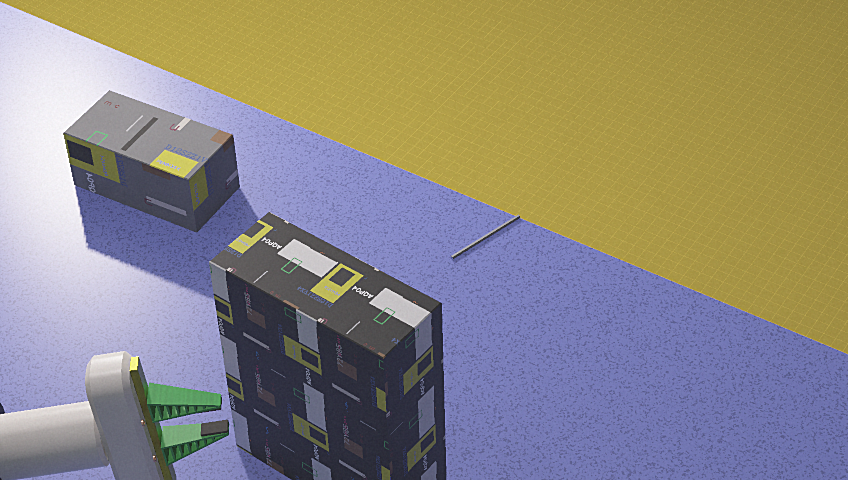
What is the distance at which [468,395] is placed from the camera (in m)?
1.466

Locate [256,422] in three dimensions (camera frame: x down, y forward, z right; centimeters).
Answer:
(14.1, 138.7, -13.0)

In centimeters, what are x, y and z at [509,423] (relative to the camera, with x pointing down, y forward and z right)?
(14.8, 144.3, 6.9)

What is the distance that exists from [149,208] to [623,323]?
0.443 m

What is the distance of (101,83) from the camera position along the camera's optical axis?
69.94 inches

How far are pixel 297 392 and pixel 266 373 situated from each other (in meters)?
0.030

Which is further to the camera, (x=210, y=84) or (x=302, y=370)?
(x=210, y=84)

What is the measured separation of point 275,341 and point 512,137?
5.638ft

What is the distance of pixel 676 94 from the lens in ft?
10.005

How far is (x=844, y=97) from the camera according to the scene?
3.032 metres

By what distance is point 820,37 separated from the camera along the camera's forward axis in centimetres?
315.4

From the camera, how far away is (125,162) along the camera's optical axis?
5.256ft

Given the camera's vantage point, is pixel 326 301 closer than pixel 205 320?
Yes

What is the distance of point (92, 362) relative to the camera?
1.242 m

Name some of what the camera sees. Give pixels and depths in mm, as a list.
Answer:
- box (152, 160): 1590 mm

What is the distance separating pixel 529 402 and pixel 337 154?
1.166ft

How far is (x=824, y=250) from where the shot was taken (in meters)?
2.765

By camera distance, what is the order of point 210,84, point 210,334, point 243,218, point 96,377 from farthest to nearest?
1. point 210,84
2. point 243,218
3. point 210,334
4. point 96,377
